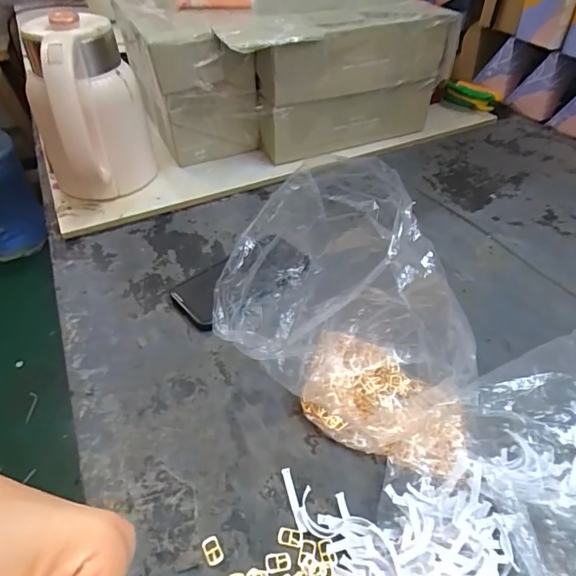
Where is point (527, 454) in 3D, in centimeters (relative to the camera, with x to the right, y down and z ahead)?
(20.4, 14.1, 38.4)

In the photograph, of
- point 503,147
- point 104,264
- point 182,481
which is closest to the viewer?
point 182,481

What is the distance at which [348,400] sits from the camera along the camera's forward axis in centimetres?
41.7

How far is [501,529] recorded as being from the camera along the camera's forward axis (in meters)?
0.34

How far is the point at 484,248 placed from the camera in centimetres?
58.4

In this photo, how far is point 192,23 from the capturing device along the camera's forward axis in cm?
66.2

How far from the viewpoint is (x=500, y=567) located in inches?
12.87

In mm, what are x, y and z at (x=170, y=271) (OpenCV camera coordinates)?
(-151, -22, 563)

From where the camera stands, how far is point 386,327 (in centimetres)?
28.7

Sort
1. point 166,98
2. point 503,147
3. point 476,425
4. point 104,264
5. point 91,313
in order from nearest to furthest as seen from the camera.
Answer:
point 476,425 → point 91,313 → point 104,264 → point 166,98 → point 503,147

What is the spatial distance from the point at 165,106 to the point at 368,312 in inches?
21.42

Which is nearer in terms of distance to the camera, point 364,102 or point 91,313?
point 91,313

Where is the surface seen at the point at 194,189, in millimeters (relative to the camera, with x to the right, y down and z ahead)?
(-149, -157, 687)

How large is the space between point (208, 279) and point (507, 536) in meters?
0.39

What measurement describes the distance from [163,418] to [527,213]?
562mm

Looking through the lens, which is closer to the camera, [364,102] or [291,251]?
[291,251]

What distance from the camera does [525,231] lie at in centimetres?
61.2

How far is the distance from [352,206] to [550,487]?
0.28 metres

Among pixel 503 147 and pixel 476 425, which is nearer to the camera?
pixel 476 425

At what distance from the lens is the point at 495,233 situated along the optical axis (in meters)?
0.61

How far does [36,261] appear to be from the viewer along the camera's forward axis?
169.1 centimetres

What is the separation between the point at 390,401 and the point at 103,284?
1.202 ft

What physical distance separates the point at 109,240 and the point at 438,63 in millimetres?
583
